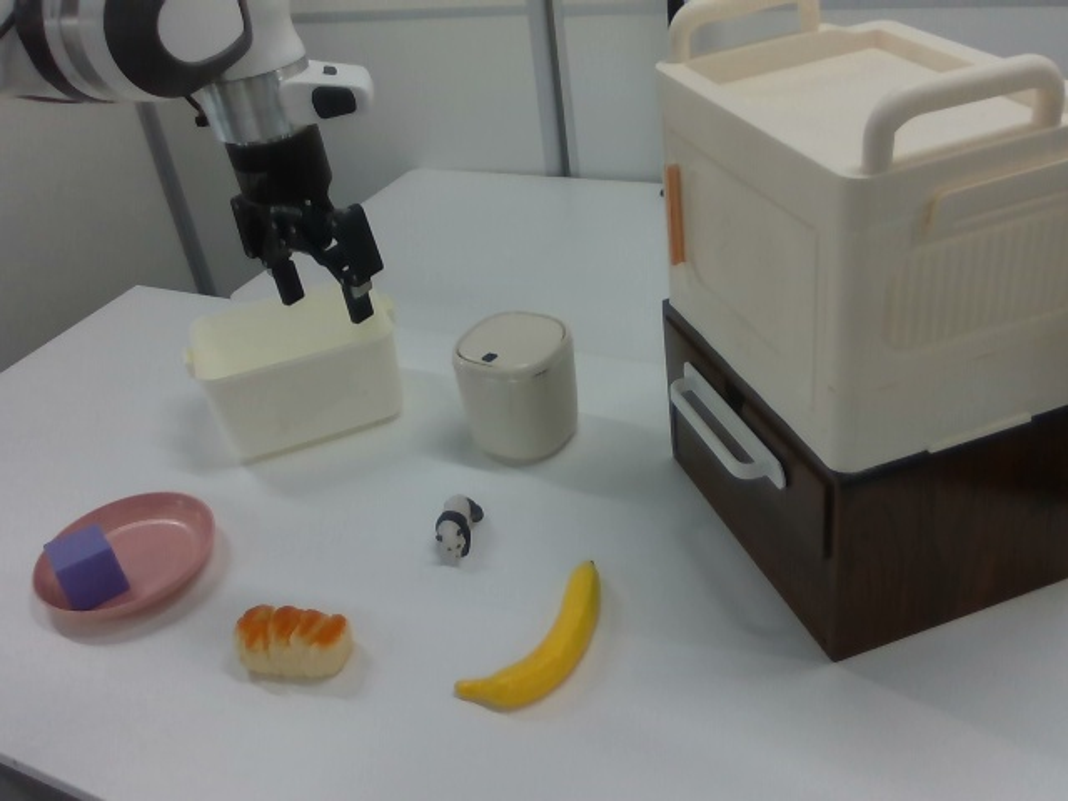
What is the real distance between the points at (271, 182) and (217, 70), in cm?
10.7
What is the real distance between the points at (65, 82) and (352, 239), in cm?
23.0
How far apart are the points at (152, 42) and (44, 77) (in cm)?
10.6
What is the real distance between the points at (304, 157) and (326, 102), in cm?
4.9
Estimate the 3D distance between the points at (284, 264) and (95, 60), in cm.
27.3
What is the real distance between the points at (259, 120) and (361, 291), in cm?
16.1
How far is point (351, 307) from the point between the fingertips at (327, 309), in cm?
5.2
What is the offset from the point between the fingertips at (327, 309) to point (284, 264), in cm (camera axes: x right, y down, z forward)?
-4.0, -4.1, 0.7
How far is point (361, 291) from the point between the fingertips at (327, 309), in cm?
6.1
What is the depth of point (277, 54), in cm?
75.2
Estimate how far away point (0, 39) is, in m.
0.690
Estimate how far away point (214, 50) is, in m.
0.686
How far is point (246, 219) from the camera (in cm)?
88.1
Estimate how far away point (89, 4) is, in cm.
64.6
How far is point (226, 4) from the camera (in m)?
0.688
